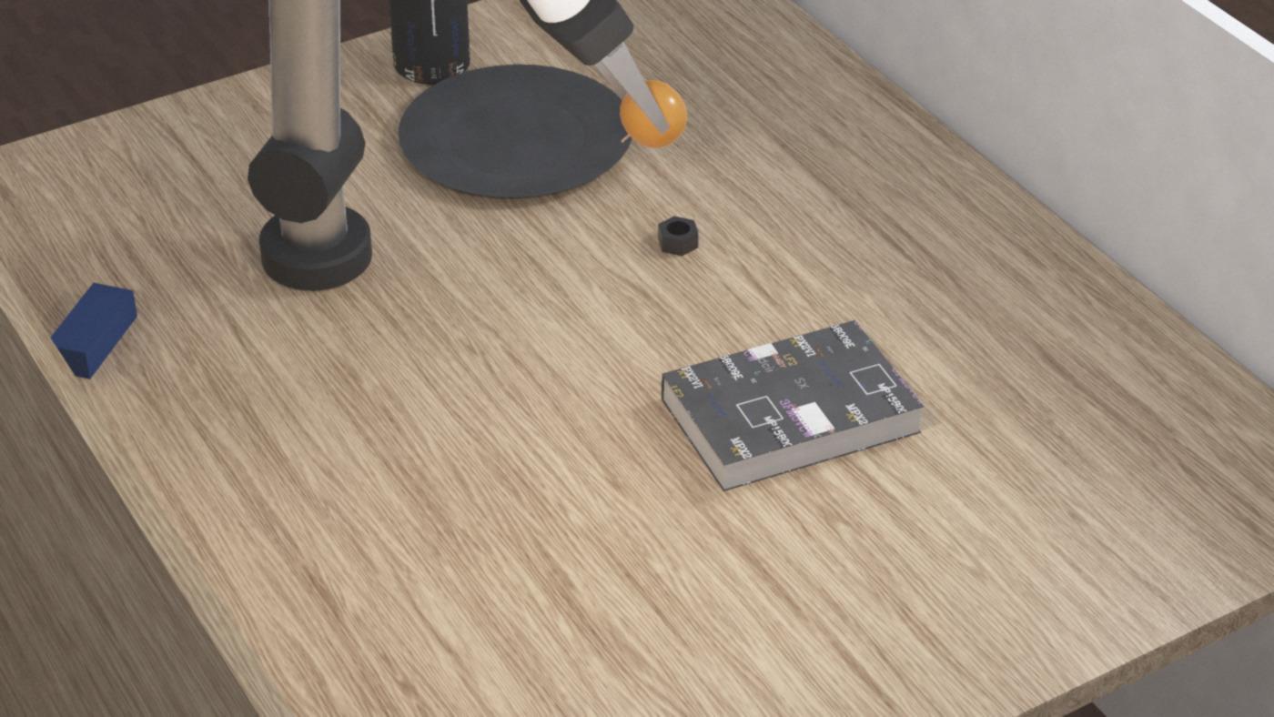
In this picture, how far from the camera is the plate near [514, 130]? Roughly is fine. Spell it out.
Two hundred sixty-six centimetres.
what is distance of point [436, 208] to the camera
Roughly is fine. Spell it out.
Two hundred fifty-five centimetres.
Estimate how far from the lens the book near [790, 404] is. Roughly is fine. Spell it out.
Two hundred twenty-six centimetres.
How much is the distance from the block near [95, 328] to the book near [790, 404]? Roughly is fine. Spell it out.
Sixty-eight centimetres.
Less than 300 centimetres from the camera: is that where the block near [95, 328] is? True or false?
True.
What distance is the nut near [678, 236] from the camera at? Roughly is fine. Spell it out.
Two hundred forty-eight centimetres.
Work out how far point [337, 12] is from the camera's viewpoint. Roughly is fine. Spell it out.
Two hundred twenty-eight centimetres.
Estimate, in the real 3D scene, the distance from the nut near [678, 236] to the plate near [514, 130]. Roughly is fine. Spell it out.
Twenty-eight centimetres.
